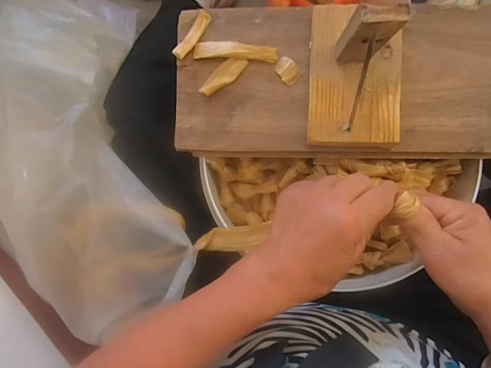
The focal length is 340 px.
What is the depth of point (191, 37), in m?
0.366
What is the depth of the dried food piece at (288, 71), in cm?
36.3
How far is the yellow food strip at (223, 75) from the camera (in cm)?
36.4
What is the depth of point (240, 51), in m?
0.359
